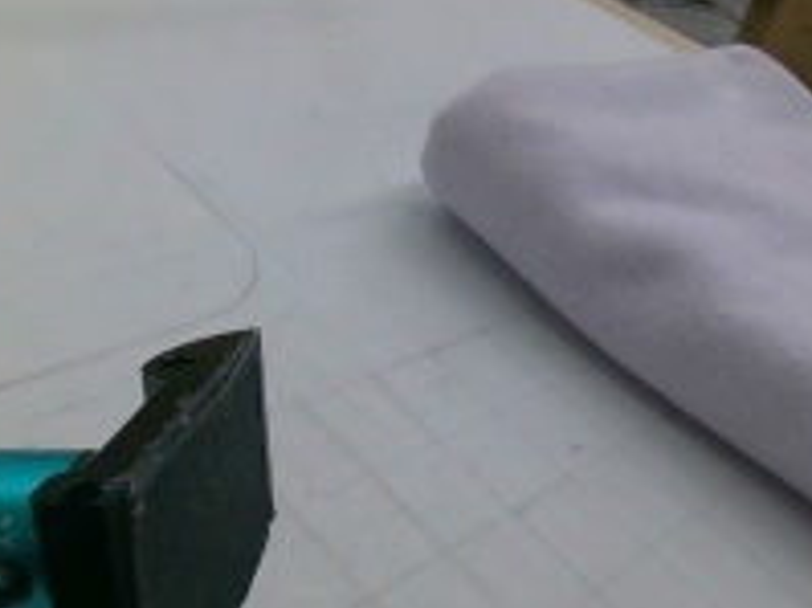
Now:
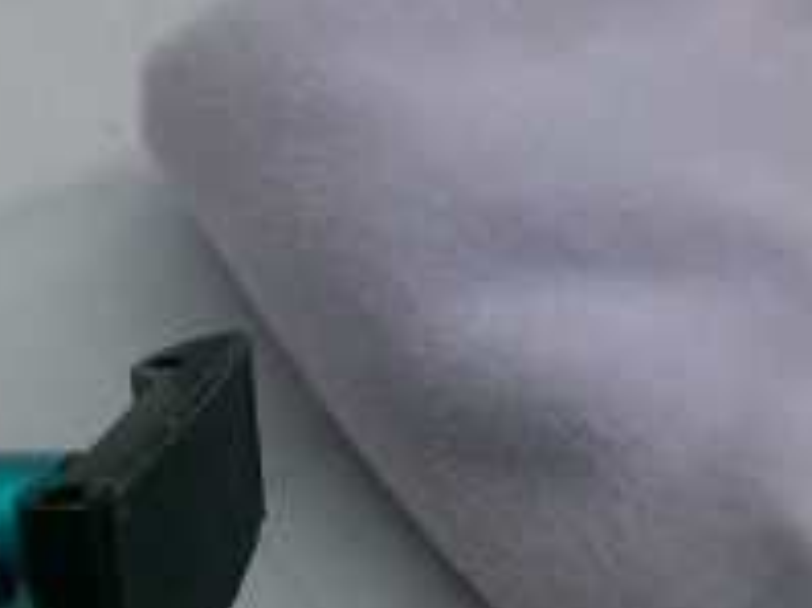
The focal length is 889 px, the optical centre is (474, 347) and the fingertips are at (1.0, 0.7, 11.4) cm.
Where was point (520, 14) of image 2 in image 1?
[611, 101]
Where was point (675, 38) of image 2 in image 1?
[693, 121]
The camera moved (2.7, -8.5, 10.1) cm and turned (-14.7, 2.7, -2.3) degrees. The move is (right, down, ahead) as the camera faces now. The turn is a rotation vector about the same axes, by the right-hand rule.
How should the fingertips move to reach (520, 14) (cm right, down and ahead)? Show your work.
In image 1: (611, 101)
Lens distortion: small
Corrected for the turn = (611, 101) rotated by (14.7, -2.7, 2.3) degrees = (597, -161)
Parallax in y = -161 - 14 = -175 px
Pixels from centre = -161 - 347 = -508 px
Depth = (focal length · move down - pixels from centre · move ahead) / parallax = (889 · (-8.5) - (-508) · 10.1) / (-175) = (-7556.5 - (-5130.8)) / (-175) = -2425.7 / (-175) = 13.9 cm
Right of the camera = (x - centre x) · depth / focal length = (520 - 474) · 13.9 / 889 = 0.7 cm
Down from the camera = (y - centre y) · depth / focal length = (14 - 347) · 13.9 / 889 = -5.2 cm
From the fingertips = (right, down, depth) - fingertips = (0.7, -5.2, 13.9) - (1.0, 0.7, 11.4) = (-0.3, -5.9, 2.5) cm
If I closed now, would that point be between the fingertips? no
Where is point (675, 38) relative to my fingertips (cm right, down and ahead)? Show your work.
In image 1: (693, 121)
Lens distortion: small
Corrected for the turn = (693, 121) rotated by (14.7, -2.7, 2.3) degrees = (684, -131)
Parallax in y = -131 - 38 = -169 px
Pixels from centre = -131 - 347 = -478 px
Depth = (focal length · move down - pixels from centre · move ahead) / parallax = (889 · (-8.5) - (-478) · 10.1) / (-169) = (-7556.5 - (-4827.8)) / (-169) = -2728.7 / (-169) = 16.1 cm
Right of the camera = (x - centre x) · depth / focal length = (675 - 474) · 16.1 / 889 = 3.6 cm
Down from the camera = (y - centre y) · depth / focal length = (38 - 347) · 16.1 / 889 = -5.6 cm
From the fingertips = (right, down, depth) - fingertips = (3.6, -5.6, 16.1) - (1.0, 0.7, 11.4) = (2.6, -6.3, 4.7) cm
If I closed now, would that point be between the fingertips? no
